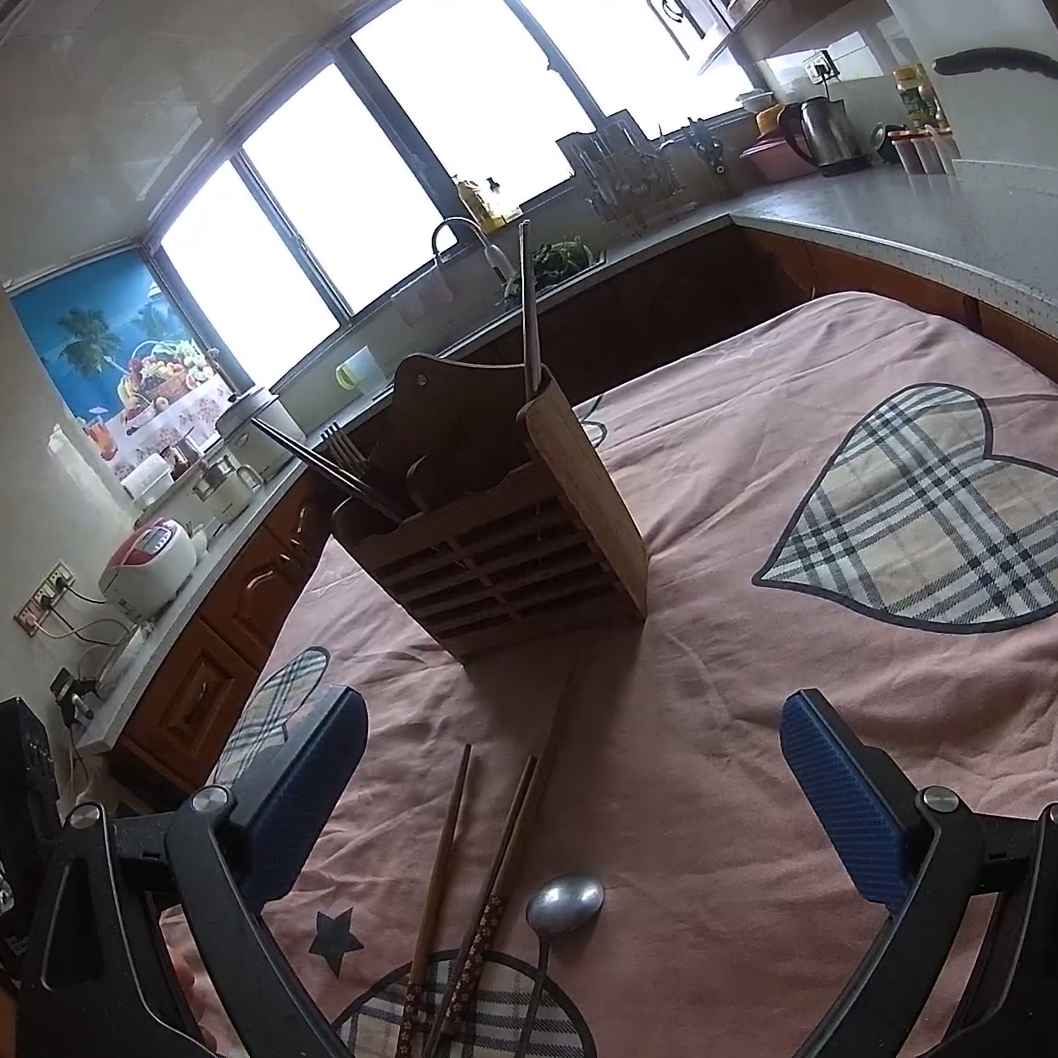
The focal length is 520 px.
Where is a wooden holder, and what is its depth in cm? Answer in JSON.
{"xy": [524, 541], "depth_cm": 27.0}
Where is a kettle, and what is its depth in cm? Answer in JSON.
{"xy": [827, 143], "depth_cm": 88.5}
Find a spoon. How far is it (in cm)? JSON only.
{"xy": [566, 905], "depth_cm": 17.7}
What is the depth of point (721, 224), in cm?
104.6
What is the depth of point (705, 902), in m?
0.15
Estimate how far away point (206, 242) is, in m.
1.68
